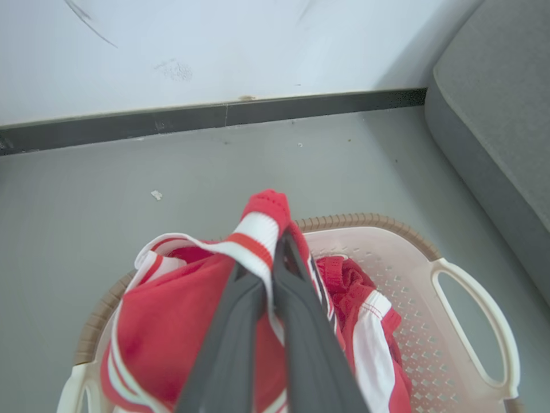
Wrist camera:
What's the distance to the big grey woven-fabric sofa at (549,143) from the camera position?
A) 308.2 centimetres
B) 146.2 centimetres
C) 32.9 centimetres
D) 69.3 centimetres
C
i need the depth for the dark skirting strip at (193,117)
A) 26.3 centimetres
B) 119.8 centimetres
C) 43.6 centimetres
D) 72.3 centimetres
C
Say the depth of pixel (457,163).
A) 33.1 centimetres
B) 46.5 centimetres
B
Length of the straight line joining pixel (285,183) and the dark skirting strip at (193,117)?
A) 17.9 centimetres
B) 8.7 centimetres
A
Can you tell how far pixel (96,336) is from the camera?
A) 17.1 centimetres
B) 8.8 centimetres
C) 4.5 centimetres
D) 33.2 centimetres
A
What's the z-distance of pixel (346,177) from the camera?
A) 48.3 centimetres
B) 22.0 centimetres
A
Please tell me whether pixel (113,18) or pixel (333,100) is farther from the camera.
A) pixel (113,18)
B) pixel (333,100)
B
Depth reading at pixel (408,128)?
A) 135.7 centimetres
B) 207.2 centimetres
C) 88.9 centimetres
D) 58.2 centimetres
D
